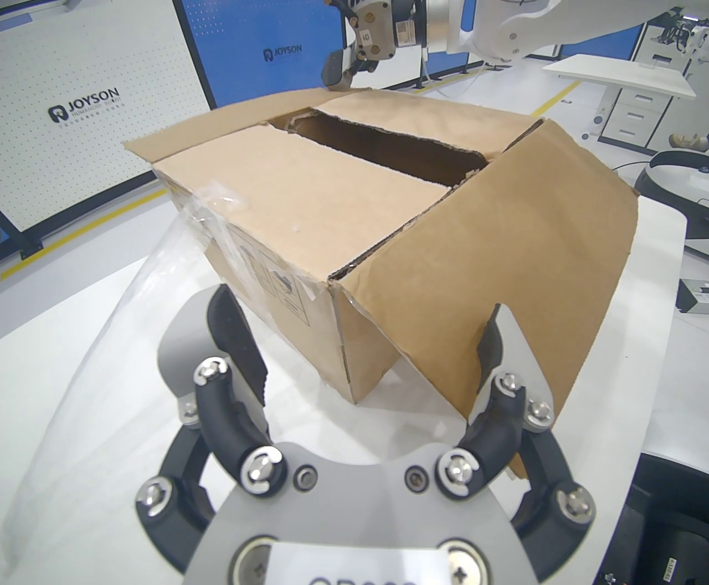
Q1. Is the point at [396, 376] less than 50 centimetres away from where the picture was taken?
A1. Yes.

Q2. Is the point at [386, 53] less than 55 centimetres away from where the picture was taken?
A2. Yes.

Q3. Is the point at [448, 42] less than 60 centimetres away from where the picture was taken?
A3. Yes.

